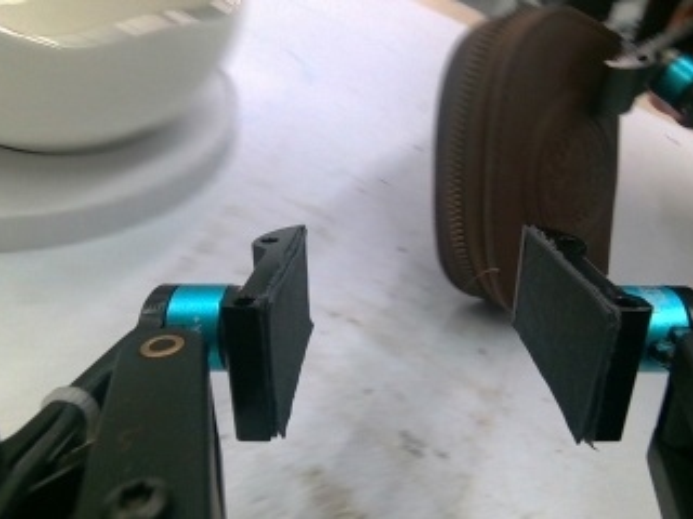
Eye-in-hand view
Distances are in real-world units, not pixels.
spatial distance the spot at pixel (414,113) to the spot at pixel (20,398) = 0.249 meters
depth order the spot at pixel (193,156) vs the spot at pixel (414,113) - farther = the spot at pixel (414,113)
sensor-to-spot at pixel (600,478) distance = 0.150 meters
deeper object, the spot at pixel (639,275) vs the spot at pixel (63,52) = the spot at pixel (639,275)
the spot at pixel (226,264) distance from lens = 0.178 meters
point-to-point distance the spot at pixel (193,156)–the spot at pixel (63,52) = 0.075 meters
